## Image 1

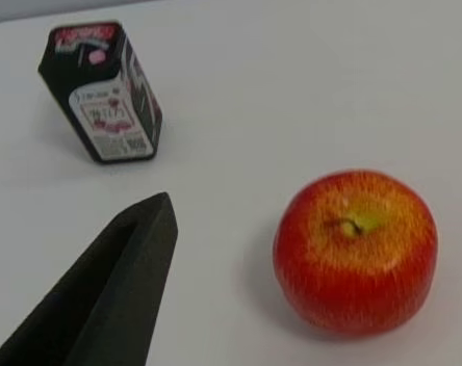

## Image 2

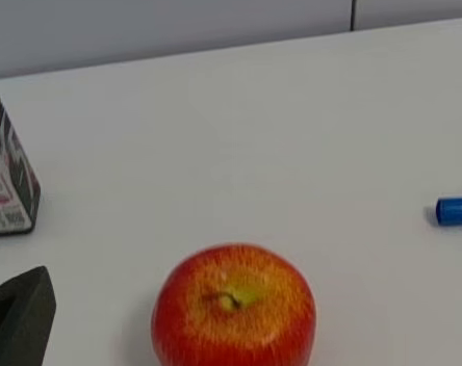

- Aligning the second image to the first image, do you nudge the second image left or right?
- right
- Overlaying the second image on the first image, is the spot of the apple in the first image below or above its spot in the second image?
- above
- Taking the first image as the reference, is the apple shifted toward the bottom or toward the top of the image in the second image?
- toward the bottom
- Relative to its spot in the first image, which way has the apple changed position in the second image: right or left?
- left
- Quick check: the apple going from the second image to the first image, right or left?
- right
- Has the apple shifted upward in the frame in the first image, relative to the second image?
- yes
